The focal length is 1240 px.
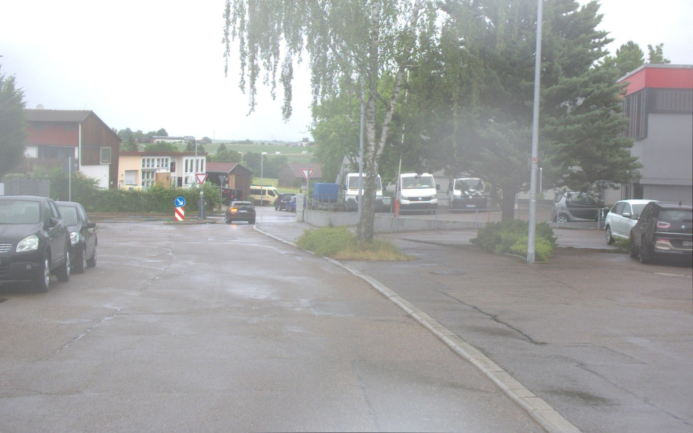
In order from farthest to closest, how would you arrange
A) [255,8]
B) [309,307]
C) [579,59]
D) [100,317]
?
[579,59]
[255,8]
[309,307]
[100,317]

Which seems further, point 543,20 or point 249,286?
point 543,20

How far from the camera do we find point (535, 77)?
1286 inches

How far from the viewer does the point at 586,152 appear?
3316cm

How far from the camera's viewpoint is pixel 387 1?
32740 mm

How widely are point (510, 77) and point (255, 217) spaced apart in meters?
46.9

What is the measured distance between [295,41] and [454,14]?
4.73m

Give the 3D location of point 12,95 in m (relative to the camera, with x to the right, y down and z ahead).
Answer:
(-16.07, -5.62, 59.96)

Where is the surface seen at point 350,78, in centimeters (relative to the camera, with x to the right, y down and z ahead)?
(18, -387, 3617)

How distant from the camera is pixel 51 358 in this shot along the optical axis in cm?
1196

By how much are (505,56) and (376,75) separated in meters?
3.87

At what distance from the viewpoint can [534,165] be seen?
1266 inches

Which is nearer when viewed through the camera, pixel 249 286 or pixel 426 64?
pixel 249 286

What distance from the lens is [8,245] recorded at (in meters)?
19.8

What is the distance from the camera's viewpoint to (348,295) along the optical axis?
2119cm

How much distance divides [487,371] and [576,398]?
5.36 feet

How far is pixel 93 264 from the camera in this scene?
25426 millimetres

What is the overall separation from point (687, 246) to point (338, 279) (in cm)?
993

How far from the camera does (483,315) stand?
1686 cm

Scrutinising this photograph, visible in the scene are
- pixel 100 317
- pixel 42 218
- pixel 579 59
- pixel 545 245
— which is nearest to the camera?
pixel 100 317

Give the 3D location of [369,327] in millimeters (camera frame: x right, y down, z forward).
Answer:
(323, 1453, 15678)

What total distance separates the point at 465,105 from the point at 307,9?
202 inches

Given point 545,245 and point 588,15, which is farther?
point 588,15
